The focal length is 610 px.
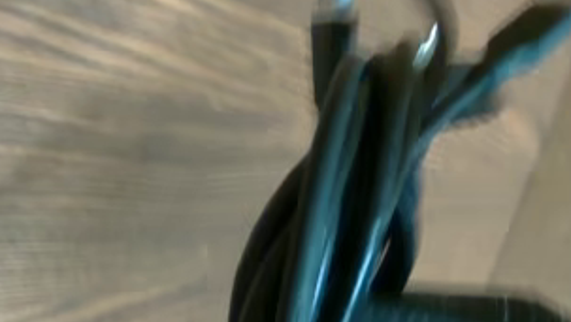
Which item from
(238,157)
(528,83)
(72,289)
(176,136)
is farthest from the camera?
(528,83)

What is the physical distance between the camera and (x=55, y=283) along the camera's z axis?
11.34 inches

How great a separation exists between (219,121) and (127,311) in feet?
0.38

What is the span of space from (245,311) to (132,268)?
24.7 centimetres

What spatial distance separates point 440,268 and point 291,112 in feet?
1.26

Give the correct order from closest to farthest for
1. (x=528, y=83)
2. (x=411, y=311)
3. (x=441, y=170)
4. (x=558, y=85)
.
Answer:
1. (x=411, y=311)
2. (x=441, y=170)
3. (x=528, y=83)
4. (x=558, y=85)

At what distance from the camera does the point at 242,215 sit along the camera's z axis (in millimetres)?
384

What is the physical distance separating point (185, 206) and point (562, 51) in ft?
2.02

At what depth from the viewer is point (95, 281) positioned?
307mm

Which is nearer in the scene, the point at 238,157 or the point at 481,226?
the point at 238,157

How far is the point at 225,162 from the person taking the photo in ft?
1.17

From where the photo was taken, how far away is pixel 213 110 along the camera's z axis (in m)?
0.34

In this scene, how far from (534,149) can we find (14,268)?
0.72 meters

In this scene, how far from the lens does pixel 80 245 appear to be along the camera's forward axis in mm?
293

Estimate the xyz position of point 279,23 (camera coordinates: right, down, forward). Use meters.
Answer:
(-0.003, -0.077, 0.354)

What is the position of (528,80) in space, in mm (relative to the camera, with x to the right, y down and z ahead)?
(277, -92, 715)

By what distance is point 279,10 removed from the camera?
351mm

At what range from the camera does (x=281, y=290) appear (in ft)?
0.30

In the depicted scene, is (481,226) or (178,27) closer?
(178,27)

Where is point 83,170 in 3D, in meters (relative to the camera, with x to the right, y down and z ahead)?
(-0.093, 0.004, 0.281)

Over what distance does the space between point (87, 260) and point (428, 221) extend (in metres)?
0.41

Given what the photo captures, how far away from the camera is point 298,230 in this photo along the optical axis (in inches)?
3.69

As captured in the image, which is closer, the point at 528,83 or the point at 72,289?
the point at 72,289
